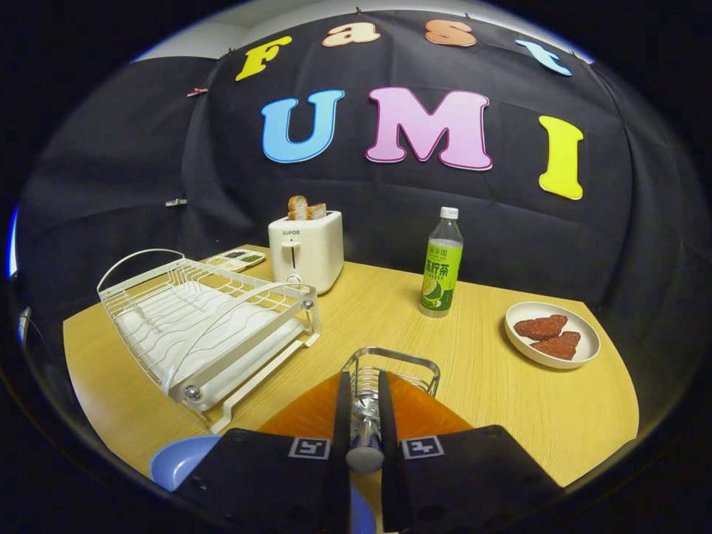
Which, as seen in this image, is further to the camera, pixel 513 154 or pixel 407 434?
pixel 513 154

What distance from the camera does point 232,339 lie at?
32.2 centimetres

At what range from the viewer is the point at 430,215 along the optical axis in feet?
2.034

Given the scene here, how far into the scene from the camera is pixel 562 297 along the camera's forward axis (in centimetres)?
56.2

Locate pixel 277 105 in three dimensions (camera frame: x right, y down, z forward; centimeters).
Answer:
(-28.2, -65.1, 63.6)

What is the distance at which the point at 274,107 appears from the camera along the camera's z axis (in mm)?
641

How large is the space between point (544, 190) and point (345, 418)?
737mm

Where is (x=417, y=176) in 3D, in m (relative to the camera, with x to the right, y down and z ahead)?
(0.162, -0.278, 0.595)

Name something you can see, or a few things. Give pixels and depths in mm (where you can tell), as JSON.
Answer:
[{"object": "round blue plate", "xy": [183, 460]}, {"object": "pale wooden table", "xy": [495, 393], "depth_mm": 221}, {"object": "small wire basket", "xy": [395, 366]}, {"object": "blue-tipped handle", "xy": [365, 434]}]

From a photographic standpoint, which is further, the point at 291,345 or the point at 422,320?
the point at 422,320

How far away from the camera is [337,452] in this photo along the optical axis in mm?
61

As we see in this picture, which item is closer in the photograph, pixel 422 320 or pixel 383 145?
pixel 422 320

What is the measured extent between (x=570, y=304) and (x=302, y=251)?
644 millimetres

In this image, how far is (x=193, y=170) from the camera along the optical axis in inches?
31.42

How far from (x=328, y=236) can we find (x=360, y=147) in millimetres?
359

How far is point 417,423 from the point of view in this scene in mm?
78

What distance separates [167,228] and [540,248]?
1.349 meters

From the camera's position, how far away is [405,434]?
7.0 cm
